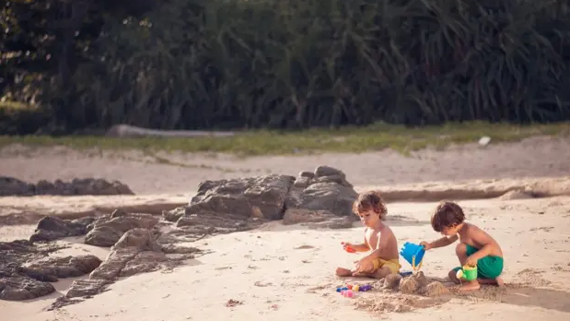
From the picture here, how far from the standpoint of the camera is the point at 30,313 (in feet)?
27.3

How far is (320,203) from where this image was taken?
38.9ft

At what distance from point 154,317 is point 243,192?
14.8 ft

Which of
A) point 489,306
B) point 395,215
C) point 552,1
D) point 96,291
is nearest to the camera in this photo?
point 489,306

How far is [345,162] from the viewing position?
18.3 meters

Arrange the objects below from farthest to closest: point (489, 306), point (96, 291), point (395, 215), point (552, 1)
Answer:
point (552, 1)
point (395, 215)
point (96, 291)
point (489, 306)

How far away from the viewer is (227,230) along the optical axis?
11252 mm

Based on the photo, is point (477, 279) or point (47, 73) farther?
point (47, 73)

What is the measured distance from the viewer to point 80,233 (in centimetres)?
1155

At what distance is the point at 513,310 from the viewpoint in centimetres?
711

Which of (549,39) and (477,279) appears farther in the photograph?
(549,39)

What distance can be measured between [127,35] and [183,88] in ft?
3.90

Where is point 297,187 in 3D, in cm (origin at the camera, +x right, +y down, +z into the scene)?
(9, 20, 1254)

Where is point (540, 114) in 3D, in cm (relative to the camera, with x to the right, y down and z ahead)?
(345, -61, 2307)

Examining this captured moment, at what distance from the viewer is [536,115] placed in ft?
76.4

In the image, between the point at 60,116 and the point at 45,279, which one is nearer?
the point at 45,279

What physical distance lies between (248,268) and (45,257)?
1558 millimetres

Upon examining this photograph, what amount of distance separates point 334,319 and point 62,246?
3.94m

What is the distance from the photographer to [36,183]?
1772 cm

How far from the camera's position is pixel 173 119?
24.3m

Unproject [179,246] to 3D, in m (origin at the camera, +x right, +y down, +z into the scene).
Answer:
(-0.64, 0.52, 10.34)

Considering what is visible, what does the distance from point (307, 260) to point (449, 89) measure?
46.7 ft

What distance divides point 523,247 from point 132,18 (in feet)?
54.7
